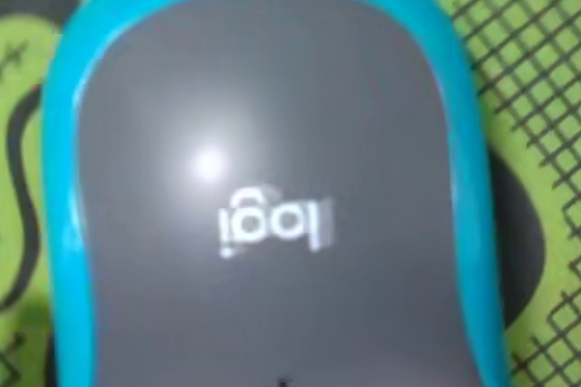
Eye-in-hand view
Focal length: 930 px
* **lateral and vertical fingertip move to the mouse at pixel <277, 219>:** Left 0.2cm; up 2.2cm
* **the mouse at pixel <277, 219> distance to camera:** 10.7cm
